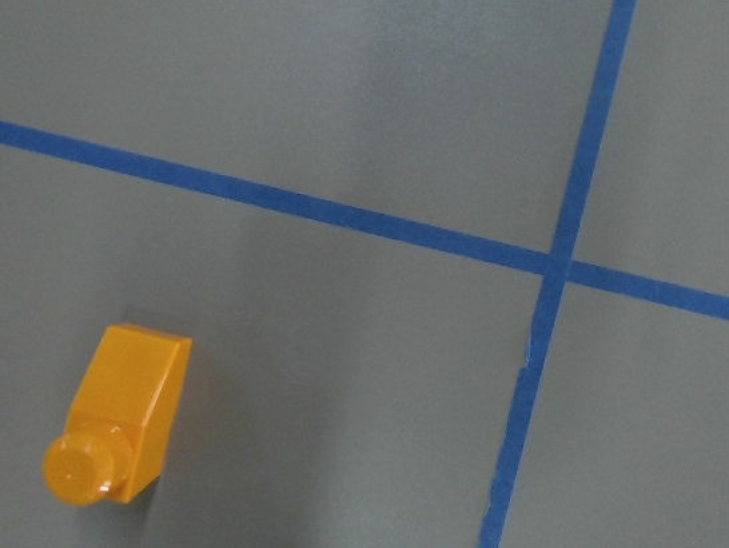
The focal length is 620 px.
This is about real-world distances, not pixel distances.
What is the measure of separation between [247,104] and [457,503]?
7.76 inches

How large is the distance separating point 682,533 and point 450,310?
14.2cm

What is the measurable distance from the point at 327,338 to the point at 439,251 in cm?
6.2

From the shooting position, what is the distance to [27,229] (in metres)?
0.27

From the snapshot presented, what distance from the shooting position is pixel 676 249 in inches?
10.62

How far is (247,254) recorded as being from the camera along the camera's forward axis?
27.1 cm

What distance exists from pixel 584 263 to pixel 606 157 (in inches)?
1.87

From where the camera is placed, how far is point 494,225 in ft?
0.89

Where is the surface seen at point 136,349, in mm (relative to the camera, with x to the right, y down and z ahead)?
(-92, 30, 248)

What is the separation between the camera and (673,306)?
0.884 ft

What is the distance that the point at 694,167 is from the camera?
27.0cm

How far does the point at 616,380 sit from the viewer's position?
0.27 m

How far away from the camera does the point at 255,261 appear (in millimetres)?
271

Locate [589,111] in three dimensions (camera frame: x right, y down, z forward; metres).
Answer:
(0.098, -0.071, 0.270)

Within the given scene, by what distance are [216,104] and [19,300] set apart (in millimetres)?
122

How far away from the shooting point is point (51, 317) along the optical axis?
0.27 metres

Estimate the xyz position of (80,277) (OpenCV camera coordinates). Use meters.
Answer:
(-0.124, 0.001, 0.271)

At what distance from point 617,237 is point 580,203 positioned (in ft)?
0.07
